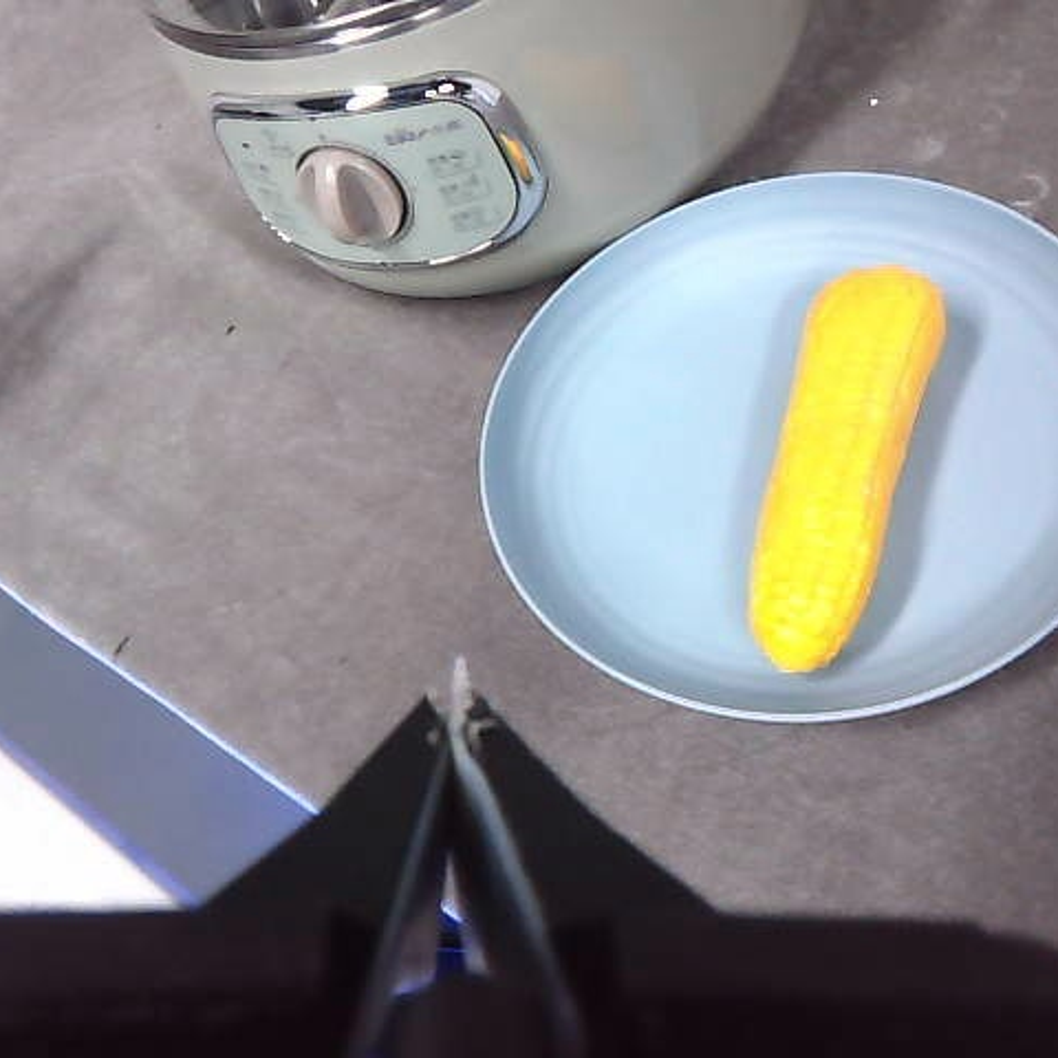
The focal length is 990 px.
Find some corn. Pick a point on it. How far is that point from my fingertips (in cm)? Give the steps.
Where the fingertips would meet: pixel (453, 717), depth ~ 13.4 cm
Corn: pixel (849, 463), depth ~ 28.5 cm
Forward = object depth - fingertip depth = 28.5 - 13.4 = 15.1 cm
Right of the fingertips ~ 11.3 cm
Down from the fingertips ~ -4.4 cm
Distance = sqrt(forward**2 + right**2 + down**2) = sqrt(15.1**2 + 11.3**2 + (-4.4)**2) = 19.4 cm
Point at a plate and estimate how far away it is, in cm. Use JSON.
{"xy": [613, 419], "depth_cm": 36.2}
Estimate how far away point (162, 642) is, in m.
0.390
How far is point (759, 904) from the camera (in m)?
0.275
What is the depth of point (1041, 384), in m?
0.312
